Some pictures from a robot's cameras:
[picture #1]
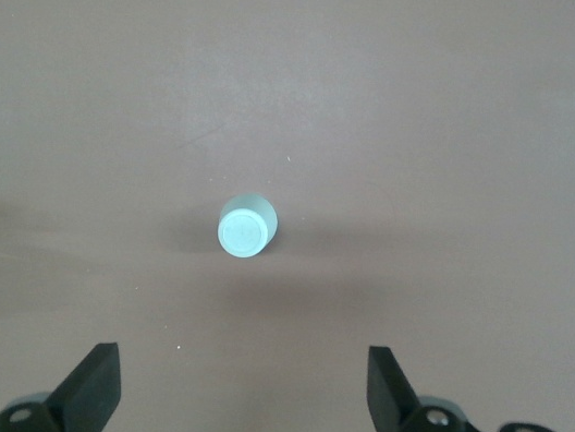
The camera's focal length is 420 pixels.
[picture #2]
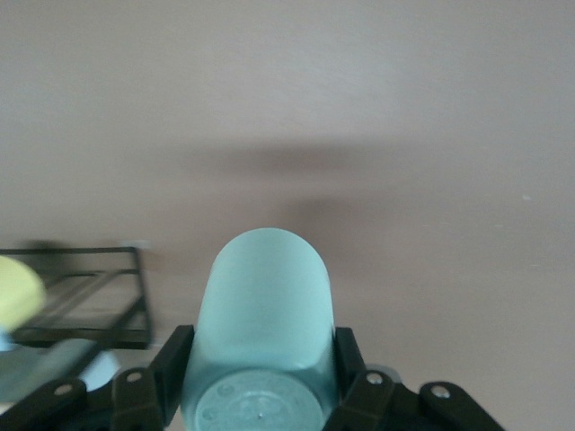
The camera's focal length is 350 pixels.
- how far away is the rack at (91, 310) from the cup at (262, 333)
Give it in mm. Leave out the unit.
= 388
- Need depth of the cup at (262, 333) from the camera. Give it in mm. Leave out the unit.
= 127
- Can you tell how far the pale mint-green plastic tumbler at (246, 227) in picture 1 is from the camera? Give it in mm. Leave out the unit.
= 478
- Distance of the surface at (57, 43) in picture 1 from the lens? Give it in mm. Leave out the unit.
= 521
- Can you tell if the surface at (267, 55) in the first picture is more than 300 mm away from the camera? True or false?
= true
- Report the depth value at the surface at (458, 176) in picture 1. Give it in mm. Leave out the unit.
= 555
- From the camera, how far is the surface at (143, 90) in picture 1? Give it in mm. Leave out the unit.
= 531
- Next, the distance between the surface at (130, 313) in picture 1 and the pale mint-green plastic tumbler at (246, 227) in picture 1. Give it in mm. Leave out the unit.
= 230
